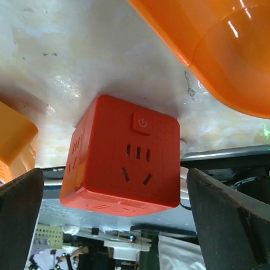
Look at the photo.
(1) Which way, and how far, should the hand shift sideways to be centered on the orange plastic shell near (249, 62) (centimetres)? No need to be exact. Answer in a sentence.
Solution: To be in line with the orange plastic shell near (249, 62), the fingertips should slide 5 centimeters right.
